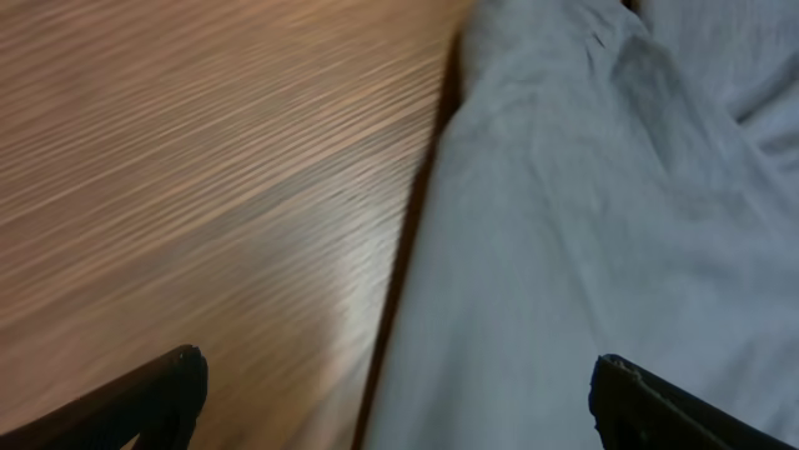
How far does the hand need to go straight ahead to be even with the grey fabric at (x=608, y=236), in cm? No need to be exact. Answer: 15
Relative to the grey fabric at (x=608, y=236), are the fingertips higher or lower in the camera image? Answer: lower
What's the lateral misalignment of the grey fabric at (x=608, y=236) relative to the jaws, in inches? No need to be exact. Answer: right 5
